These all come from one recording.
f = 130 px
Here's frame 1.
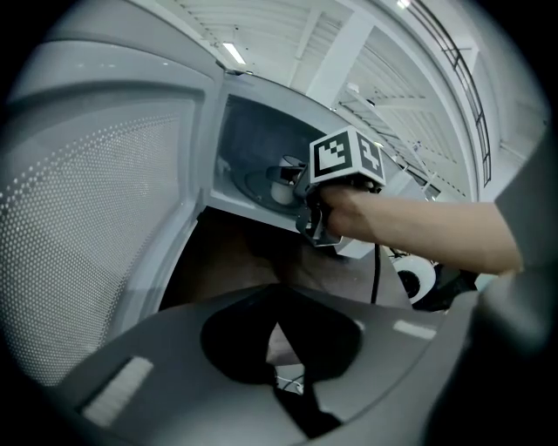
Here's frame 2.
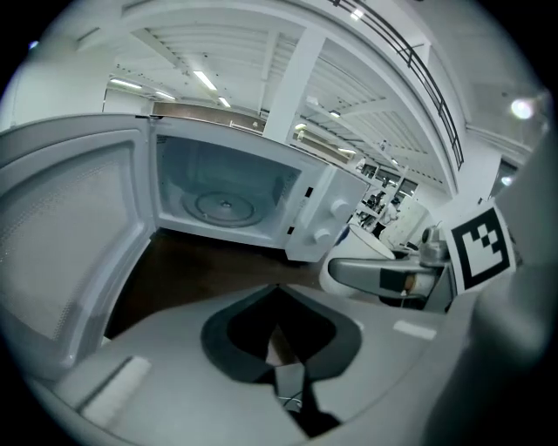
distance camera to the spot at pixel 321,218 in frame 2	0.263 meters
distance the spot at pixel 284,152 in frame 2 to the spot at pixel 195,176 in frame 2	0.330 meters
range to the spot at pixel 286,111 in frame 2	0.923 meters
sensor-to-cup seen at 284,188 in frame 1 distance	0.262 meters
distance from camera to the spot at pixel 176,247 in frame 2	0.233 meters
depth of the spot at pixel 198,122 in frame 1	0.110 meters
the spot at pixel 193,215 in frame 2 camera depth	0.273 meters
